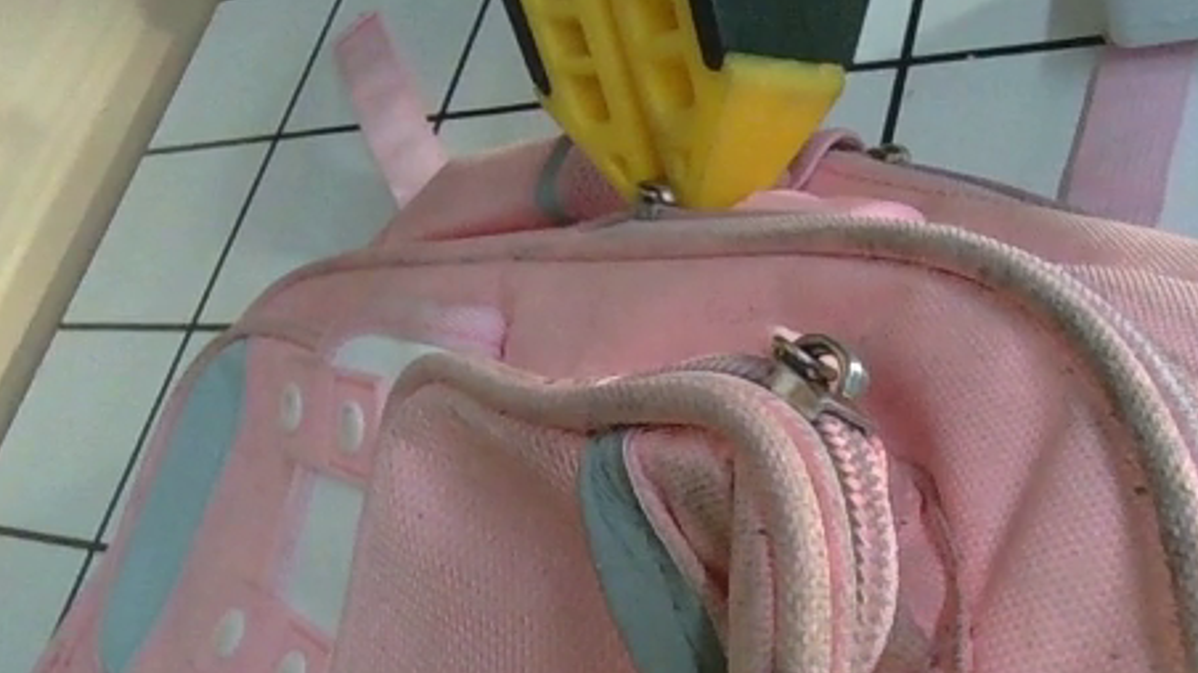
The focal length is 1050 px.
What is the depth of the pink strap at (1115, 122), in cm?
29.8
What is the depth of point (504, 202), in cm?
26.7
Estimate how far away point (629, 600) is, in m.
0.113
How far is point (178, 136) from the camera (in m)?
0.518
